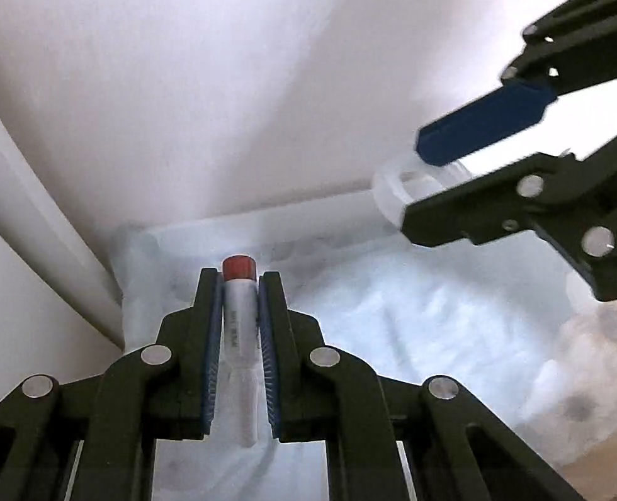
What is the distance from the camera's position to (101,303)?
8.64 inches

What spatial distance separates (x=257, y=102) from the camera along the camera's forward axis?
179 mm

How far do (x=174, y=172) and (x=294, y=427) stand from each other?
0.544 ft

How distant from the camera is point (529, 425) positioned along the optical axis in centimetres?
20.4

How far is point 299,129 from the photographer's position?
198 mm

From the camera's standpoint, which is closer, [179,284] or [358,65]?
[358,65]

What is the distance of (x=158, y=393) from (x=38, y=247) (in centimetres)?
14.3

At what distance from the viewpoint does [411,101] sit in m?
0.198

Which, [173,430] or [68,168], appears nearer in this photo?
[173,430]

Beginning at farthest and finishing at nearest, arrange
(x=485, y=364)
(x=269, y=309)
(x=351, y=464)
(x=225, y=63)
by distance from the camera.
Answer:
(x=485, y=364) → (x=225, y=63) → (x=269, y=309) → (x=351, y=464)

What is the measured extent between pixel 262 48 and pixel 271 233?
0.416ft

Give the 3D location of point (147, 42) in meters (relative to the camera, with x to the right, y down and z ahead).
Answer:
(-0.065, -0.086, 0.139)

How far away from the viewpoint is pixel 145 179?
200 millimetres

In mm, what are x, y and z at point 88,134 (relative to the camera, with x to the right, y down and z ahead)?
(-107, -55, 167)

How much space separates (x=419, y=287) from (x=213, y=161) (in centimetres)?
15.5

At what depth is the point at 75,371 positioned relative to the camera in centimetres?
19.5

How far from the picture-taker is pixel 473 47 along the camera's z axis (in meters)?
0.176

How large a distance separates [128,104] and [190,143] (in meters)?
0.039

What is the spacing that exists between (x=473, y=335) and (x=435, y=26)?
18.4cm

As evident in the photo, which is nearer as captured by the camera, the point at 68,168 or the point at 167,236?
the point at 68,168

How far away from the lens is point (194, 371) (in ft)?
0.263

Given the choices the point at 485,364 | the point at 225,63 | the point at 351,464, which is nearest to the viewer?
the point at 351,464

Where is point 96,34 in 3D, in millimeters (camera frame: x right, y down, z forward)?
(-86, -89, 128)
